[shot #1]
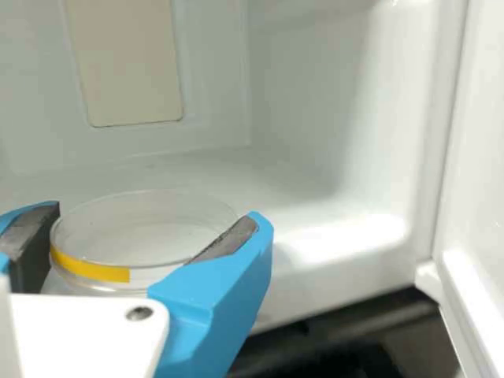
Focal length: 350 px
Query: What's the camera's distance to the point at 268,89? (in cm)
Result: 38.0 cm
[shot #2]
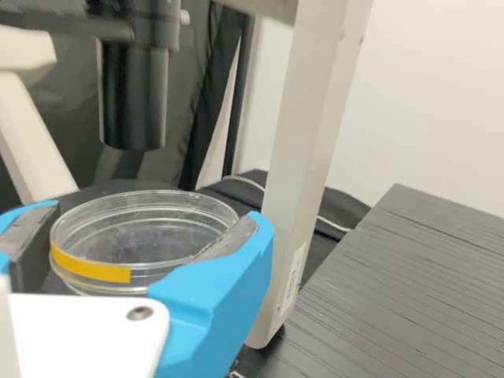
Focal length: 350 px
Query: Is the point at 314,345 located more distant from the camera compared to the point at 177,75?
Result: nope
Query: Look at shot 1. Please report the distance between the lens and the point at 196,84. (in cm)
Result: 41.5 cm
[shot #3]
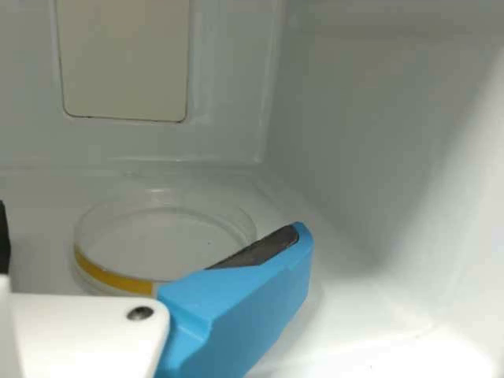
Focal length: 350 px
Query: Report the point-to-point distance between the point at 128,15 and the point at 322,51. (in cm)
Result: 16.6 cm
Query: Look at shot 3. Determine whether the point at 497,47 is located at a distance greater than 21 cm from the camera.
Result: nope
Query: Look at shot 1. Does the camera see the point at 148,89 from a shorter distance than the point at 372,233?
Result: nope
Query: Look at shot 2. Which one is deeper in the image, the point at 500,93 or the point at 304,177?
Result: the point at 500,93
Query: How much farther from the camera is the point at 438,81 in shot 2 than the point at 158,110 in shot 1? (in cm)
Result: 45.5 cm
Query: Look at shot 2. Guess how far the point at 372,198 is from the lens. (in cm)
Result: 102.3 cm
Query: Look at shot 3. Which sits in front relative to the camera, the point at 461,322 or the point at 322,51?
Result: the point at 461,322
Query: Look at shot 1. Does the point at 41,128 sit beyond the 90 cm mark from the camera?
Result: nope
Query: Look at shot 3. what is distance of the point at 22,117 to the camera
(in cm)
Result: 31.2 cm
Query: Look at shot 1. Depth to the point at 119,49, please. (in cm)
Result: 38.2 cm
